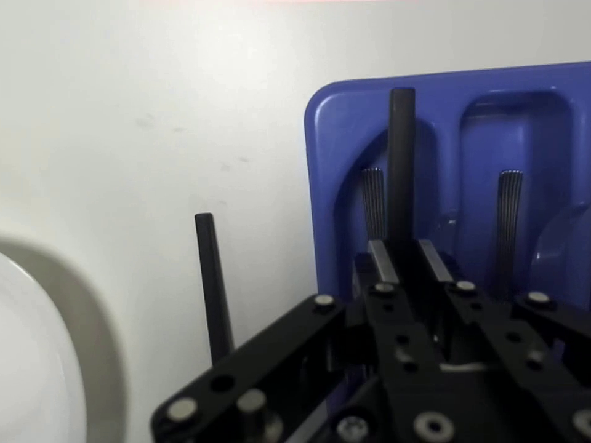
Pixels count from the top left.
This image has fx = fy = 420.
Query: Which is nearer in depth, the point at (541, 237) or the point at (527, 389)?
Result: The point at (527, 389)
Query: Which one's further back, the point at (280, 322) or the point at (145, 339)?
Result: The point at (145, 339)
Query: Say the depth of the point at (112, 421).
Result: 30.8cm
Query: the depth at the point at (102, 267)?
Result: 29.0cm
